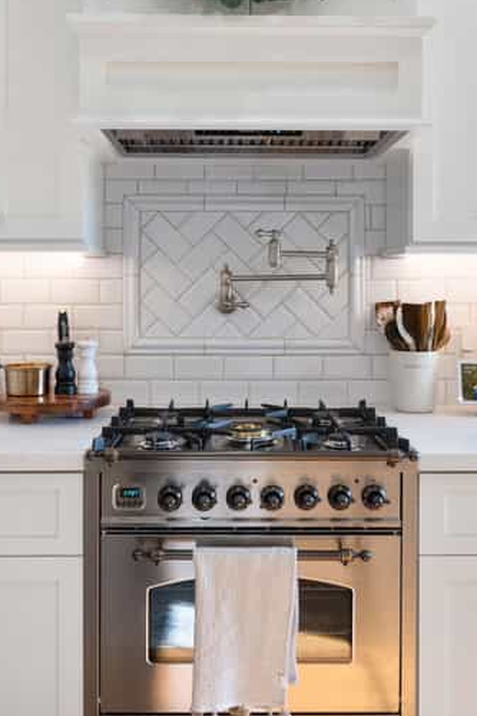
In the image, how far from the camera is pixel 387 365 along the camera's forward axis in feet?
10.2

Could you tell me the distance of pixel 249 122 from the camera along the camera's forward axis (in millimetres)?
2360

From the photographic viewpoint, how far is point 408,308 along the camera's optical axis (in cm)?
301

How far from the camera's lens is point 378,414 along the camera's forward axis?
9.79 feet

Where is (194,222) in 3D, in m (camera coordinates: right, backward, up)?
(-0.15, -3.06, 0.45)

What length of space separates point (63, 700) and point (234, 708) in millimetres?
430

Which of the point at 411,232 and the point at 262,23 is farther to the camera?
the point at 411,232

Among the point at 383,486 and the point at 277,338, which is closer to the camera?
the point at 383,486

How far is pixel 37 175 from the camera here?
8.88 feet

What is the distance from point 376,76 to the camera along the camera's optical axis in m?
2.37

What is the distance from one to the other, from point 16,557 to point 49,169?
1.11 meters

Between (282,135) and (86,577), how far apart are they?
1.34 m

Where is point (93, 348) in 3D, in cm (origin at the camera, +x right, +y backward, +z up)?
(-46, -295, 3)

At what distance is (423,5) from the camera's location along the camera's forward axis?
269cm

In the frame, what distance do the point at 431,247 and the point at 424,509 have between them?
82 cm

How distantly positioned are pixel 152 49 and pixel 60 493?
116cm

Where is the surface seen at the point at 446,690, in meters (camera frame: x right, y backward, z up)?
(0.53, -2.42, -0.84)

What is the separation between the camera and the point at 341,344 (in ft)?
10.2

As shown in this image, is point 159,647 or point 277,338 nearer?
point 159,647

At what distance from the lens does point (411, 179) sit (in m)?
2.75

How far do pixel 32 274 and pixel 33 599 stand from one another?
44.6 inches
